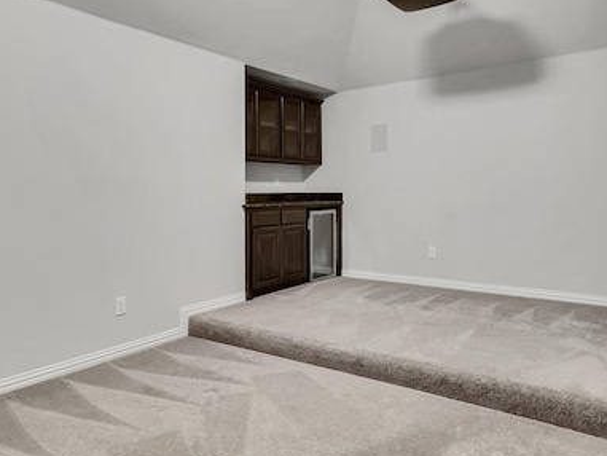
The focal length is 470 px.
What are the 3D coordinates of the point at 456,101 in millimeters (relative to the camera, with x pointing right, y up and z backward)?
(1547, 1276, -4550)

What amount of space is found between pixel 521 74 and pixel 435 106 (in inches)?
34.9

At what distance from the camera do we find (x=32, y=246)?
10.1 feet

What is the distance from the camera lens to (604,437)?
6.95 ft

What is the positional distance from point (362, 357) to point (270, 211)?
2.12 meters

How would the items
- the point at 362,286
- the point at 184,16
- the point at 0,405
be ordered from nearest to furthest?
the point at 0,405 → the point at 184,16 → the point at 362,286

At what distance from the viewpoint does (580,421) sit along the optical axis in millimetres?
2178

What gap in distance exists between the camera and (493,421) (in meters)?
2.32

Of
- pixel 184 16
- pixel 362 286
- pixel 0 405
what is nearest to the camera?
pixel 0 405

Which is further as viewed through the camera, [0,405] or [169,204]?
[169,204]

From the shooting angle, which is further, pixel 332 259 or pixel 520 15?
pixel 332 259

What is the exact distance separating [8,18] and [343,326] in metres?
2.85

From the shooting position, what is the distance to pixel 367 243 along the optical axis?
5352 mm

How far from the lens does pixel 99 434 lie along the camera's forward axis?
244 centimetres

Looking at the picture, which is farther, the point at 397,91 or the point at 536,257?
the point at 397,91

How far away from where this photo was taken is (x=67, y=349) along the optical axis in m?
3.29

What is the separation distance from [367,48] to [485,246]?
2315 mm

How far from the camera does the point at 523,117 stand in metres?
4.14

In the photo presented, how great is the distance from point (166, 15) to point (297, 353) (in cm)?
258

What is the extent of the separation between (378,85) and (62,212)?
335 cm

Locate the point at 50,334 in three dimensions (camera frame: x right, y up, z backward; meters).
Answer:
(-1.57, -0.66, -3.20)

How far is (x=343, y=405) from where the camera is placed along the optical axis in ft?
8.46

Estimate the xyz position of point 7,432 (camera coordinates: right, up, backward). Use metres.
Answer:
(-1.42, -0.99, -2.52)
